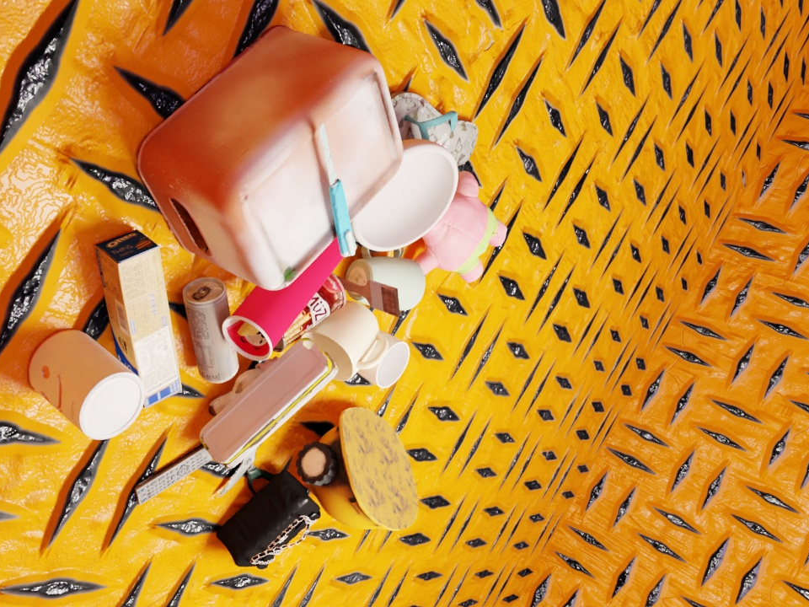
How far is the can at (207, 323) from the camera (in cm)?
97.7
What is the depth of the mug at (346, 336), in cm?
115.0
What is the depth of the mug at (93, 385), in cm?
83.0
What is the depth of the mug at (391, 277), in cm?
118.6
